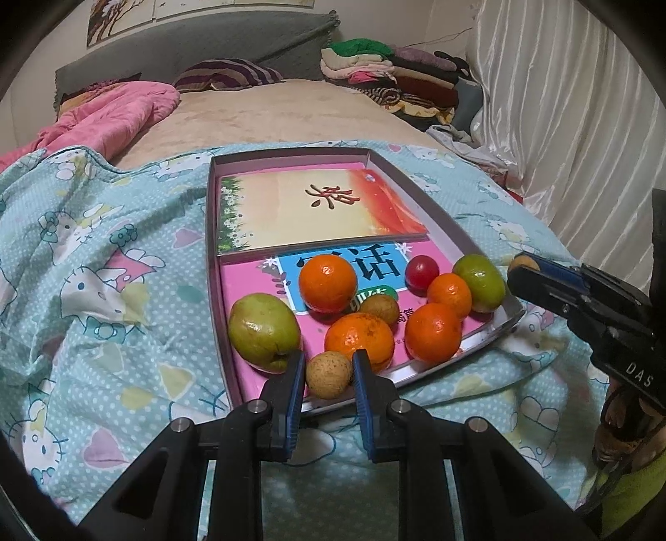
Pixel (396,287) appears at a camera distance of 20.5 centimetres.
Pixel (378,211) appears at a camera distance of 25.6 centimetres.
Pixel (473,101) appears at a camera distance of 118.2 centimetres.
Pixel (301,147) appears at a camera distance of 30.5 centimetres.
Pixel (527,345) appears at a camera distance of 16.9 centimetres.
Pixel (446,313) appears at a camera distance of 14.9 centimetres.
